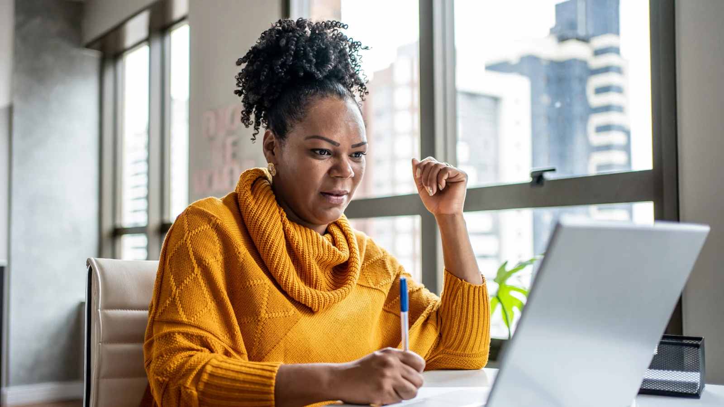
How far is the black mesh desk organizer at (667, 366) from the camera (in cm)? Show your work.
Edge pixels: (640, 385), (704, 385)
Real span ~ 10.6 cm
Span in pixels = 704 - 640 = 64 px
Focal length ~ 620 px
Depth = focal length * real span / span in pixels = 620 * 10.6 / 64 = 102.7 cm
